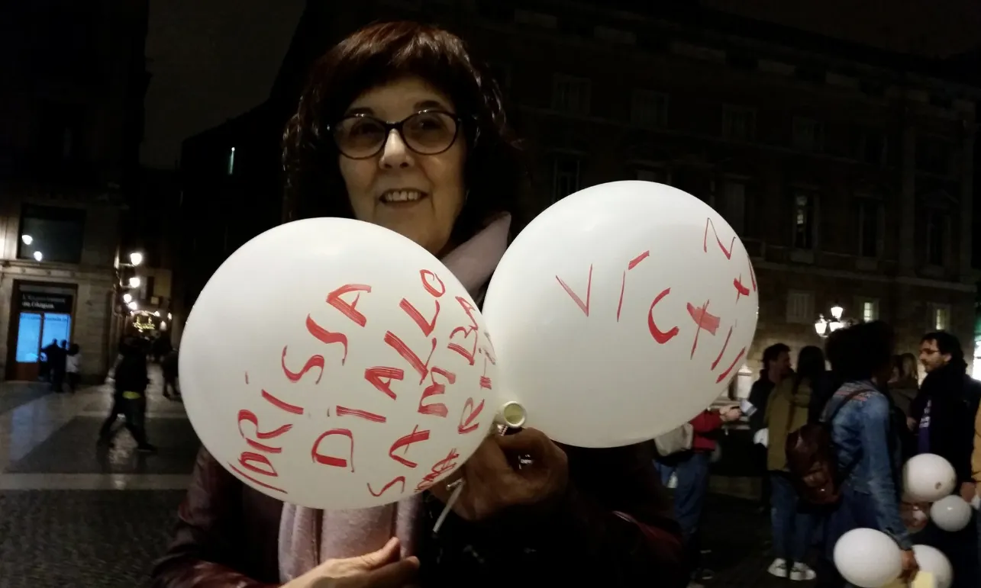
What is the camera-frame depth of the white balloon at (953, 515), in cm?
390.0
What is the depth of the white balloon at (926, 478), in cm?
362.9
